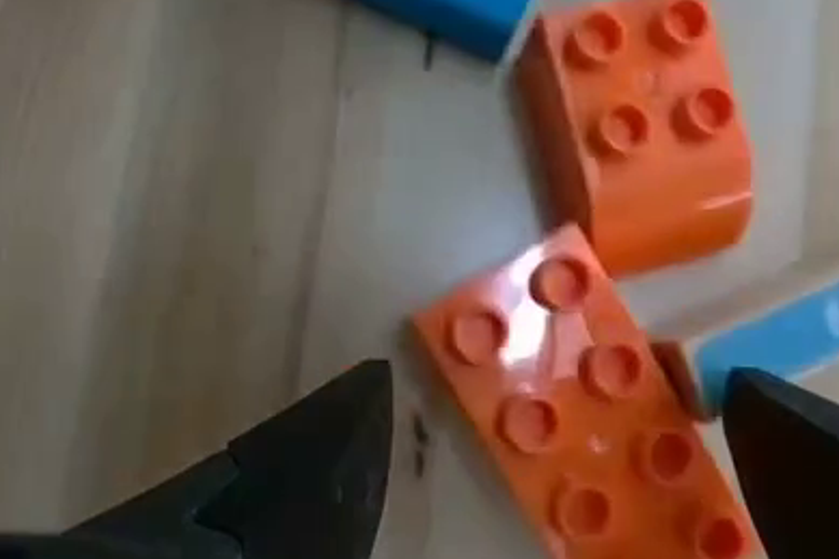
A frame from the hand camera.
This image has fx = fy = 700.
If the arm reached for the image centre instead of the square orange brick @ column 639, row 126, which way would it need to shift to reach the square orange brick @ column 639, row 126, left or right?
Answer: right
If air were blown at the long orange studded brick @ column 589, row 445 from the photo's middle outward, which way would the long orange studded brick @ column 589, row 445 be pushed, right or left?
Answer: right
